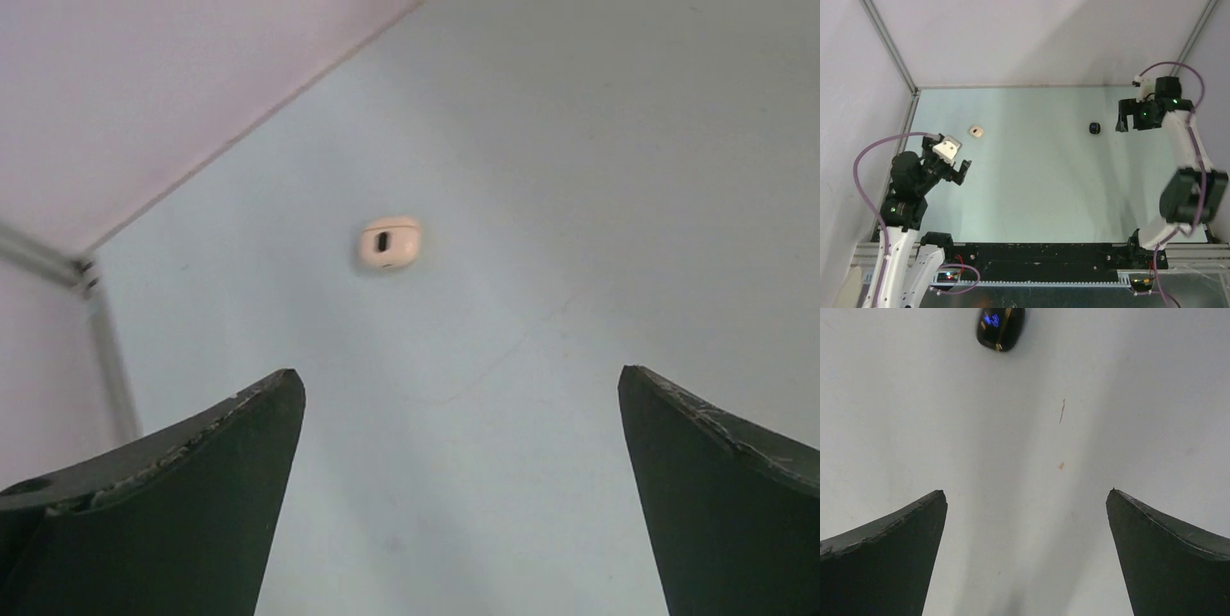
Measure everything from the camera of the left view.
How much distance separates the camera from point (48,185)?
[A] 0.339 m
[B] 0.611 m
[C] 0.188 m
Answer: [B]
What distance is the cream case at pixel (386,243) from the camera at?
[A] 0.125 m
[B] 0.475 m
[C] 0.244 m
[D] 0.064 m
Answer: [B]
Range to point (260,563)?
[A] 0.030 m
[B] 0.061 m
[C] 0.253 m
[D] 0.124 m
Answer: [D]
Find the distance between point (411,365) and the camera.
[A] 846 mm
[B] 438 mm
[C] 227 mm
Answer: [B]
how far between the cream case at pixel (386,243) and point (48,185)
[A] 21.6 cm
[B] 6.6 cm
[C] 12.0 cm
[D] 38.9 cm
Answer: [D]
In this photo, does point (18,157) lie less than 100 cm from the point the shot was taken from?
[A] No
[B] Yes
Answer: [B]
